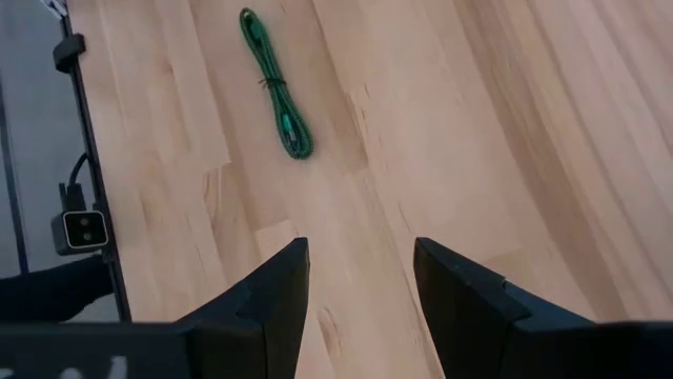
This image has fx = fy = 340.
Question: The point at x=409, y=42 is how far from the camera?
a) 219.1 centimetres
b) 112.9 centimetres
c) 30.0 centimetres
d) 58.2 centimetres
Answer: c

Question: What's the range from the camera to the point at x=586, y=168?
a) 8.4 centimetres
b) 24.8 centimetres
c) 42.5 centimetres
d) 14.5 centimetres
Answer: b

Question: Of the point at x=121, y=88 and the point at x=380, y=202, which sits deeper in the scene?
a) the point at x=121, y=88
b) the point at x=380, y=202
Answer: a

